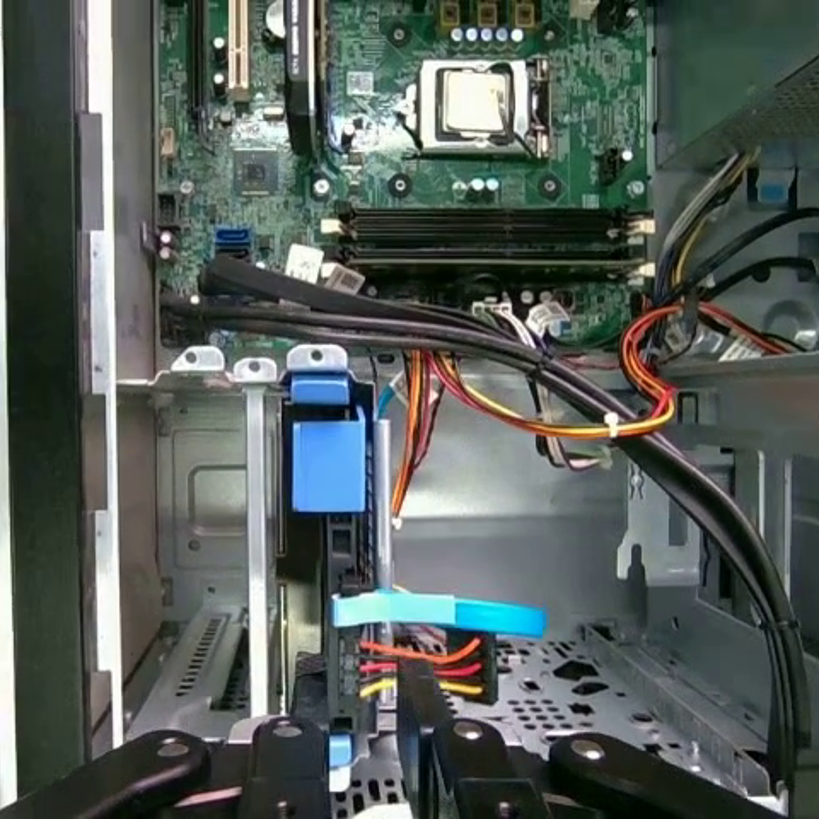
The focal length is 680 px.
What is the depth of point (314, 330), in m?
0.27
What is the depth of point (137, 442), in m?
0.30
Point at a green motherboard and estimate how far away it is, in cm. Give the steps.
Pixel: (231, 171)
Edges: (159, 146), (645, 146)
Apparent span = 645 - 159 = 486 px
Real span ≈ 24.3 cm
Distance = focal length * real span / apparent span = 680 * 24.3 / 486 = 34.0 cm
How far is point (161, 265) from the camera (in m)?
0.33
